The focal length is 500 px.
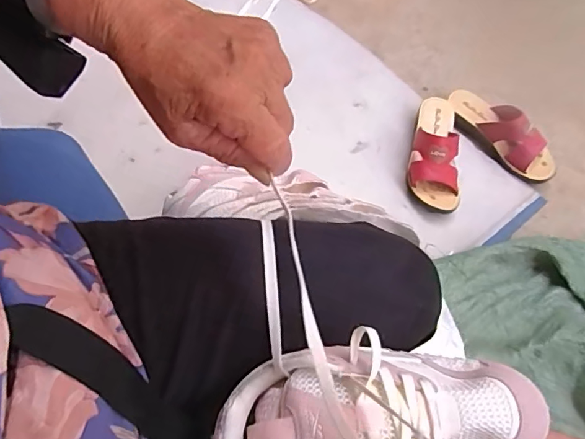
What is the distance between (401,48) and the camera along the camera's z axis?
104.6 cm

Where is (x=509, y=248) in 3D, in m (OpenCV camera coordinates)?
(0.341, 0.046, 0.781)

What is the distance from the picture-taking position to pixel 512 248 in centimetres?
78.0

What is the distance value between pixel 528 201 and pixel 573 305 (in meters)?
0.191

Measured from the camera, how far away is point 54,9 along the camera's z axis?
252 millimetres

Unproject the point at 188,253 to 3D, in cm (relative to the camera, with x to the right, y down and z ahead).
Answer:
(-8.0, 2.6, 37.7)

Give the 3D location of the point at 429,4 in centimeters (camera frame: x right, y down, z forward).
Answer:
(29.8, -46.7, 108.9)

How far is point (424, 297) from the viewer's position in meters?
0.387

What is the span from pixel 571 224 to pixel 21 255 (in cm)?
85.7

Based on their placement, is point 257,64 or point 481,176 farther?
point 481,176

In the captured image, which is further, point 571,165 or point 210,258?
point 571,165

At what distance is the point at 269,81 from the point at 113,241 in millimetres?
194

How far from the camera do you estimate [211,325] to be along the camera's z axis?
36.4 cm

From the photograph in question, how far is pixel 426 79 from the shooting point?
3.302 ft

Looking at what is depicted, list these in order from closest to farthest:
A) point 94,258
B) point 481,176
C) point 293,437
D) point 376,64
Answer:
1. point 293,437
2. point 94,258
3. point 481,176
4. point 376,64

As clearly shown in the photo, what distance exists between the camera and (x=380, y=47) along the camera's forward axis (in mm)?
1044

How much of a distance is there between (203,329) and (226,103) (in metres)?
0.187

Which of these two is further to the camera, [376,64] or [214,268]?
[376,64]

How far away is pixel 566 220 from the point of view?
86.6 cm

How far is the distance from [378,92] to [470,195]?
0.274 m

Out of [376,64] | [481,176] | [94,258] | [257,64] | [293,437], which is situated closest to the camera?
[257,64]

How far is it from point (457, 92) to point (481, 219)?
10.67 inches

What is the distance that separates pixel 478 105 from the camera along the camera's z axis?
93.6 cm
